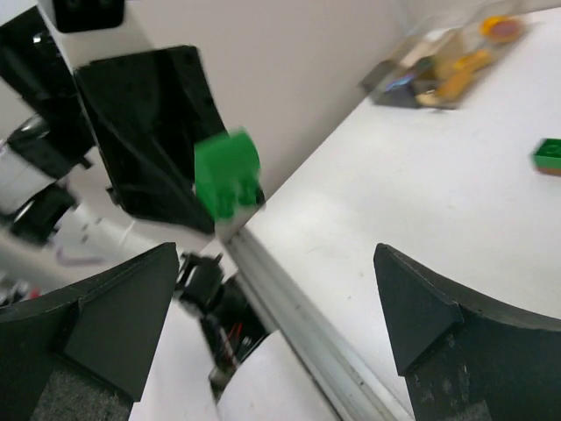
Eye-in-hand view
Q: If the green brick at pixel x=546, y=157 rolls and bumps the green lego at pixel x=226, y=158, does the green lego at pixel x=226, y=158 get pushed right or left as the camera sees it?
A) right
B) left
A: B
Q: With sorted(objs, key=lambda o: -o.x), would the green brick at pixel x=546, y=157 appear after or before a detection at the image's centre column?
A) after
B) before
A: B
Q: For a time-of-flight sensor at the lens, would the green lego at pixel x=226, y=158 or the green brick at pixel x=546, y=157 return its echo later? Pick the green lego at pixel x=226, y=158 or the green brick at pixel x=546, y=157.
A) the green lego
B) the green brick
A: B
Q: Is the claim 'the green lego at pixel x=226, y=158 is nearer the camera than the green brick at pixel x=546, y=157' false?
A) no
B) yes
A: A
